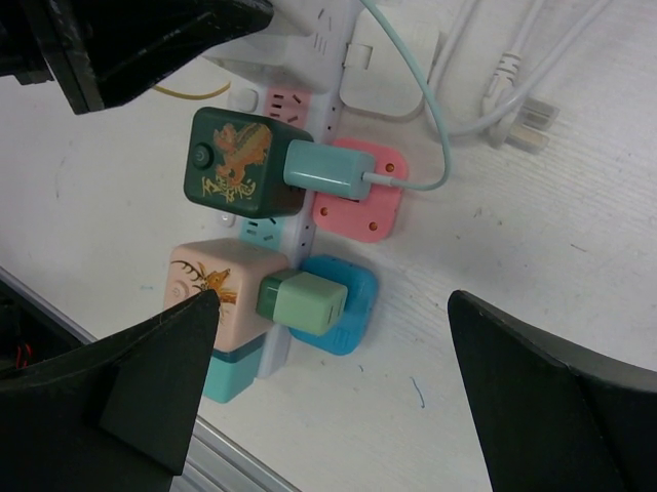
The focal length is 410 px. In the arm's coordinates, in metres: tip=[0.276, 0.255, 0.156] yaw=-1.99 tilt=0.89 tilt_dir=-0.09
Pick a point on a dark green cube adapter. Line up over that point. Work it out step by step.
Dark green cube adapter: at (238, 149)
Spot straight below the gripper: (410, 267)
Offset right in the image ~ -0.078 m
Offset up in the image ~ 0.070 m
Image right, in the arm's axes = (cos(yaw), sin(yaw)) = (cos(-1.99), sin(-1.99)) = (-0.407, -0.913)
Image up, in the arm's axes = (-sin(yaw), cos(yaw)) = (0.913, -0.407)
Move = offset right * image right + offset up * image up = -0.078 * (-0.407, -0.913) + 0.070 * (0.913, -0.407) = (0.096, 0.043) m
Goal = tip + move = (0.276, 0.255) + (0.096, 0.043) = (0.372, 0.298) m
Length of the move = sqrt(0.096**2 + 0.043**2) = 0.105 m
Already lined up (within 0.02 m)? 0.105 >= 0.02, so no
